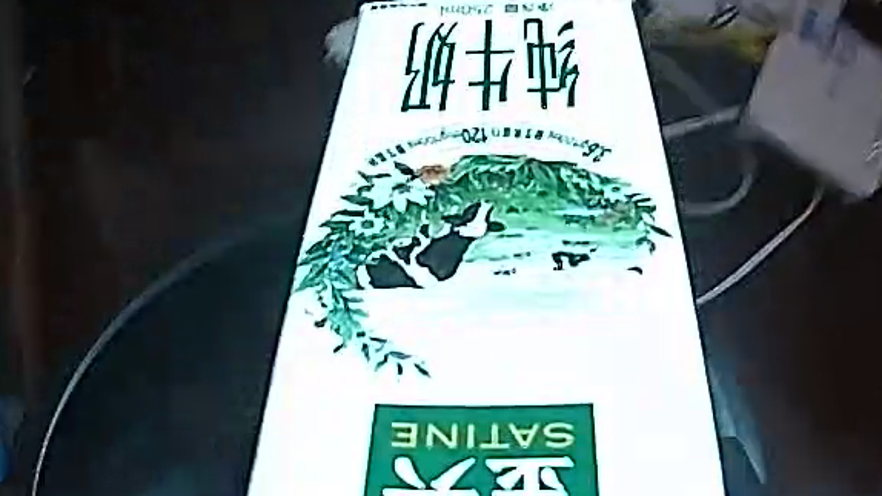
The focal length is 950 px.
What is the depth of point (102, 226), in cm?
64.3
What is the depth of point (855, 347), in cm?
58.1
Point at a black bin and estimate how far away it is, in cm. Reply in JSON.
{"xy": [160, 387], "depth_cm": 34.7}
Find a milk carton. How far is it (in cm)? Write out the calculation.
Location: (498, 357)
Endpoints: (271, 375), (705, 367)
Span in pixels = √((705 - 271)² + (375 - 367)²) = 434 px
Physical span ≈ 5.2 cm
Distance from the camera = focal length × physical span / span in pixels = 950 × 5.2 / 434 = 11.4 cm
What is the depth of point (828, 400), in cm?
55.9
